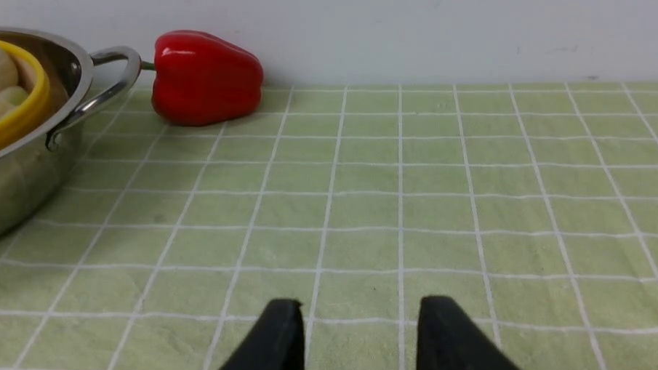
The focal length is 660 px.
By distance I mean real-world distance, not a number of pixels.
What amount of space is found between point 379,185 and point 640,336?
179 mm

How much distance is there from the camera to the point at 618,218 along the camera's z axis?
37.7 centimetres

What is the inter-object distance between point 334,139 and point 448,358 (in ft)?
1.291

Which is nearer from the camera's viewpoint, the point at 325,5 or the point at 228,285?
the point at 228,285

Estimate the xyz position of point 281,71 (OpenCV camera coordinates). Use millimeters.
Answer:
(-40, -96, 554)

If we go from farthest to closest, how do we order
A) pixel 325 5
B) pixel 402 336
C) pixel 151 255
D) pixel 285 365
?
pixel 325 5 > pixel 151 255 > pixel 402 336 > pixel 285 365

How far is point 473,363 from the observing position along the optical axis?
0.296 ft

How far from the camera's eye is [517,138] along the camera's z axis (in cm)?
46.1

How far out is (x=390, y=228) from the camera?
38.8 centimetres

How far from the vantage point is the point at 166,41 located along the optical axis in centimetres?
48.0

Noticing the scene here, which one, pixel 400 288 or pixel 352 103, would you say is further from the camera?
pixel 352 103

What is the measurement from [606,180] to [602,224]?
46 millimetres

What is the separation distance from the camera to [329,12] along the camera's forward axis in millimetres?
515

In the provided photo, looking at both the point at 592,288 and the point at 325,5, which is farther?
the point at 325,5

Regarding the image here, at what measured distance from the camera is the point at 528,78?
0.529 metres

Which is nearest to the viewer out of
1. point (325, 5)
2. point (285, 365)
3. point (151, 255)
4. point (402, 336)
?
point (285, 365)

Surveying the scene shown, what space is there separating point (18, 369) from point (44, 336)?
0.070ft

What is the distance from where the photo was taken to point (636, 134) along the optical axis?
0.451m

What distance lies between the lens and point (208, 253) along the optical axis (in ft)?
1.249

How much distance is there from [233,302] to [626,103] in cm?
33.0

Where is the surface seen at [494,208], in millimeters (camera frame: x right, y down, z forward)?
(99, 14, 395)

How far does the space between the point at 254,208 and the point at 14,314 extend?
14.5 centimetres

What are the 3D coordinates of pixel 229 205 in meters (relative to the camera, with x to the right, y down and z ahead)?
(-0.064, 0.013, 0.422)
